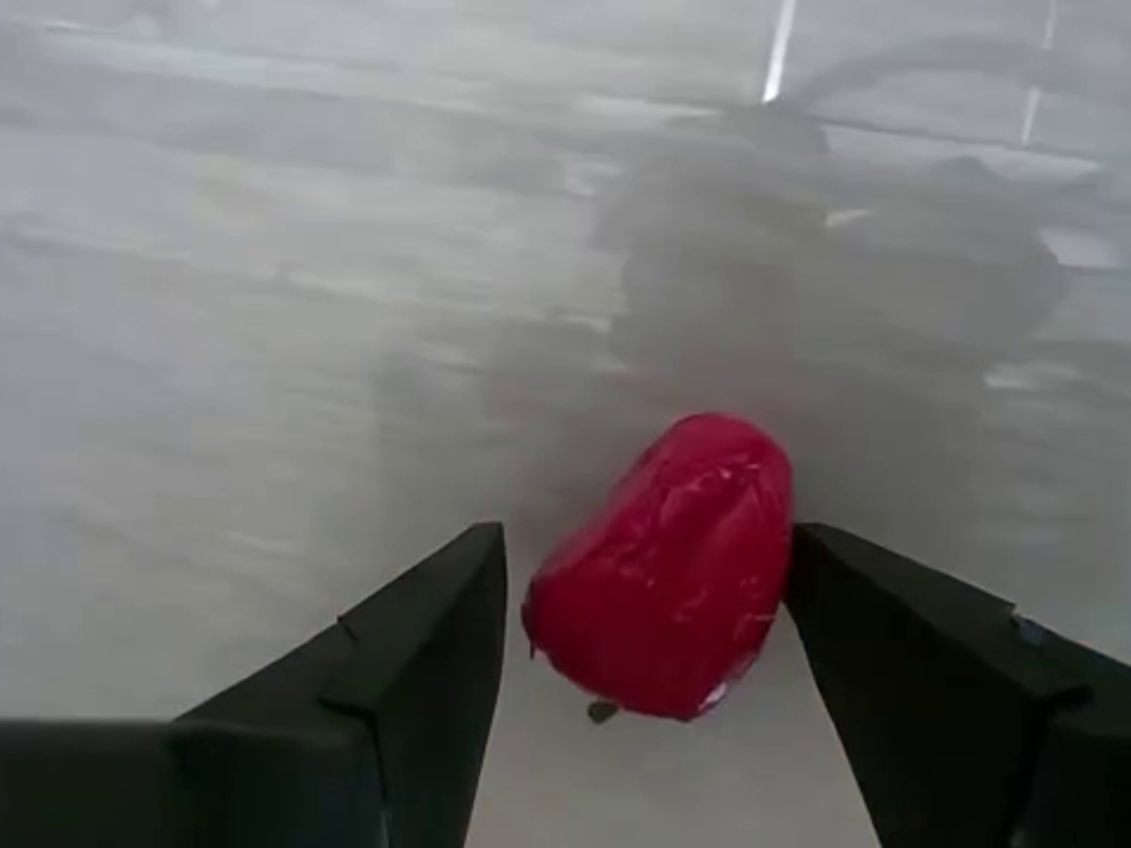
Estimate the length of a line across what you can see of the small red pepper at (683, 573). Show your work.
Physical size ≈ 3.7 cm
Opposite edges: (581, 690), (786, 456)
Apparent size = √((786 - 581)² + (690 - 456)²) = 311 px
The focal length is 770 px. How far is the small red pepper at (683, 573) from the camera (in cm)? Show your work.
Distance from the camera = focal length · physical size / apparent size = 770 · 3.7 / 311 = 9.2 cm
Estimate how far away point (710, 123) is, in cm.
9.2
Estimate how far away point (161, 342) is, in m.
0.110
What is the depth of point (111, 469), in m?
0.117
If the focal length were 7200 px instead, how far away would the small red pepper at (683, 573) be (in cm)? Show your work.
Distance from the camera = focal length · physical size / apparent size = 7200 · 3.7 / 311 = 85.7 cm
